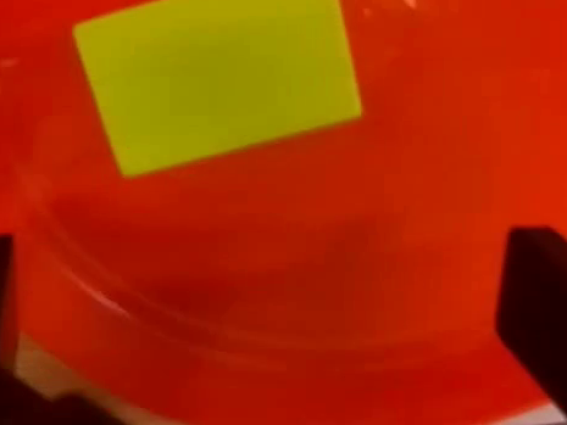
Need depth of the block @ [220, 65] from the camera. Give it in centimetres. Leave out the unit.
14.5
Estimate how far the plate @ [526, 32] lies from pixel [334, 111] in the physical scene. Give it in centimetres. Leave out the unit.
6.3
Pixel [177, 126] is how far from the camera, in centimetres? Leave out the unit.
14.9
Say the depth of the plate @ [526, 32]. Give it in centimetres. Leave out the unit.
19.5
